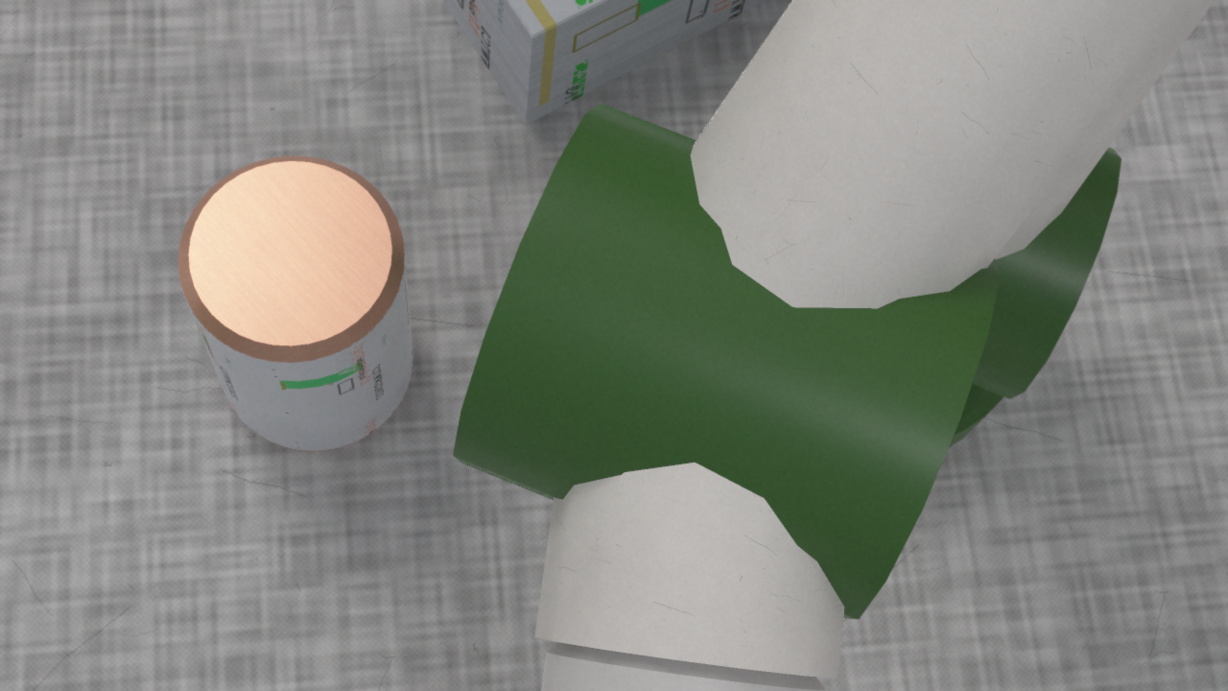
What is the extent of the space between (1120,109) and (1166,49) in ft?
0.09

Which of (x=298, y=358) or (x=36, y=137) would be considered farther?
(x=36, y=137)

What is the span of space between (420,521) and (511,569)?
0.129 feet

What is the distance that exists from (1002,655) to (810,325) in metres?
0.33

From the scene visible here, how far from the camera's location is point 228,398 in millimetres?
630

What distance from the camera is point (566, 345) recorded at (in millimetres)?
359

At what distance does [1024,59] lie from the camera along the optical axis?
340mm

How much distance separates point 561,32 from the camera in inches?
25.31

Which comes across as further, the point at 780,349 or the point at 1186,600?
the point at 1186,600

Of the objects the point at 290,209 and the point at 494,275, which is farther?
the point at 494,275

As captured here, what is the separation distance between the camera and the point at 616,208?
0.36 metres

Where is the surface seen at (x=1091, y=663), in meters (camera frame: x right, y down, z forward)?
(0.182, 0.121, 0.642)

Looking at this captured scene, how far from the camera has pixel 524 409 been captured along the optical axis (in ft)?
1.20

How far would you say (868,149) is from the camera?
1.144 feet

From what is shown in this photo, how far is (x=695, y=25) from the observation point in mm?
709

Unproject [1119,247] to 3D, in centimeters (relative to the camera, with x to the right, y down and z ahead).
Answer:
(21.1, -4.1, 70.4)

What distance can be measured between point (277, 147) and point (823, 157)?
38.3cm

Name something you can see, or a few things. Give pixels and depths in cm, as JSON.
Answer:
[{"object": "can", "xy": [300, 299], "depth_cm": 54.8}]
